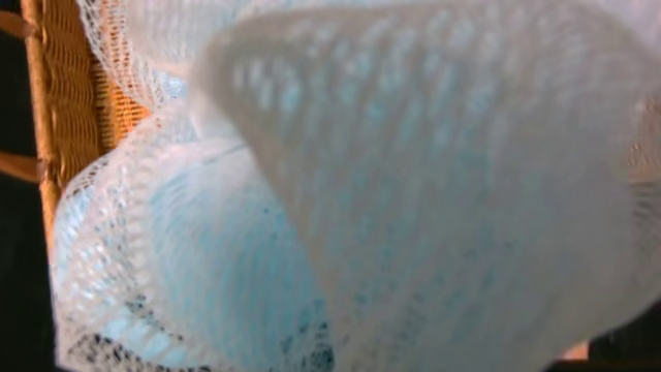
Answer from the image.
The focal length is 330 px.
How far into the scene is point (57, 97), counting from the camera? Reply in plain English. The depth is 267 mm.
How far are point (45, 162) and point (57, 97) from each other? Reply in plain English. roughly 59 mm
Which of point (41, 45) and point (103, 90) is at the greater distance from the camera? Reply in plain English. Looks like point (103, 90).
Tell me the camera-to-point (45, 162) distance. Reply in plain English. About 246 mm.
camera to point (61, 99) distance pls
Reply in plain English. The depth is 271 mm.
